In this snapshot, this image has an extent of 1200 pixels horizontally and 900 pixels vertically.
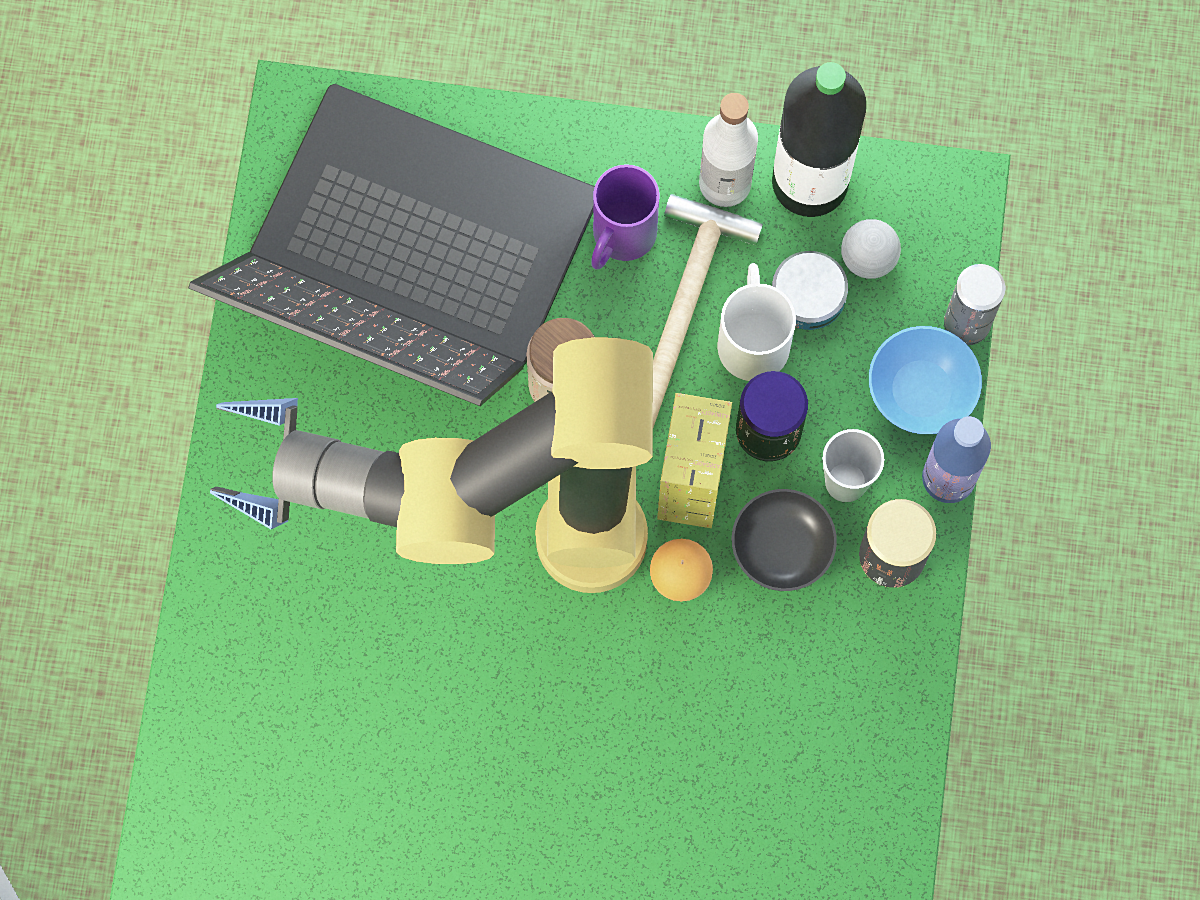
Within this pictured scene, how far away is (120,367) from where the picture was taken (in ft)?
14.302

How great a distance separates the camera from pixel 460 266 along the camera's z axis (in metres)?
3.445

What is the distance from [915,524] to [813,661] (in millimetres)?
197

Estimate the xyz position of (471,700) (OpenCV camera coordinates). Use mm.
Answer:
(-140, 273, 3323)

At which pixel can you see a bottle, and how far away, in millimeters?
(956,460), 3245 millimeters

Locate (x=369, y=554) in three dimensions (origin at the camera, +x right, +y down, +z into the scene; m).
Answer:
(-0.255, 0.115, 3.367)

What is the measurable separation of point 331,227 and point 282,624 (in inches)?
18.10

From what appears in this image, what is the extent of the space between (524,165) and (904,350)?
481 mm

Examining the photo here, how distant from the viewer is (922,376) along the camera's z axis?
11.220 feet

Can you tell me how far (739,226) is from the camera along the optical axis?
135.57 inches

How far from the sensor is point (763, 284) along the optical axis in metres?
3.346

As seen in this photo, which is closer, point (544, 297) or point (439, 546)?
point (439, 546)

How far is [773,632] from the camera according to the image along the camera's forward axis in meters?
3.345

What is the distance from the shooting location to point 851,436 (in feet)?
10.886

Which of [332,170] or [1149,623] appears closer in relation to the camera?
[332,170]

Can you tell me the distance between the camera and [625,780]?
3300mm

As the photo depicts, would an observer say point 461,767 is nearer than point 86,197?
Yes

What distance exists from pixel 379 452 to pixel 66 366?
4.976 feet

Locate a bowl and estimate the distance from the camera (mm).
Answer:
(924, 379), 3419 mm
